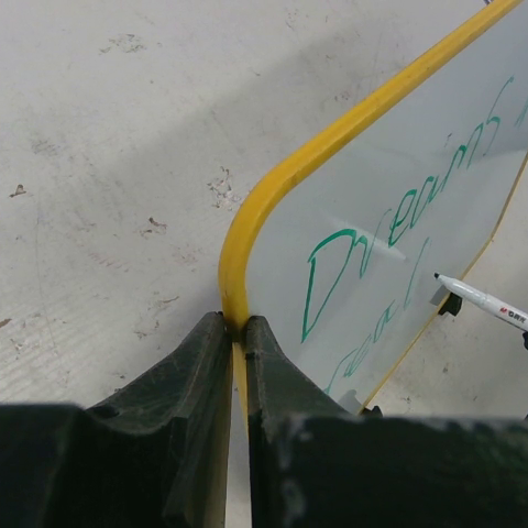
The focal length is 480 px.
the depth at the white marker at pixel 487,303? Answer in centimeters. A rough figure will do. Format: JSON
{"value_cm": 28}

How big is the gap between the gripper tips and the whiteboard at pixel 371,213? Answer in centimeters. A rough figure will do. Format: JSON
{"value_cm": 7}

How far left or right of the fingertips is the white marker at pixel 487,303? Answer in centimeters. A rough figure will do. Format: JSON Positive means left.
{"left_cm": -14}

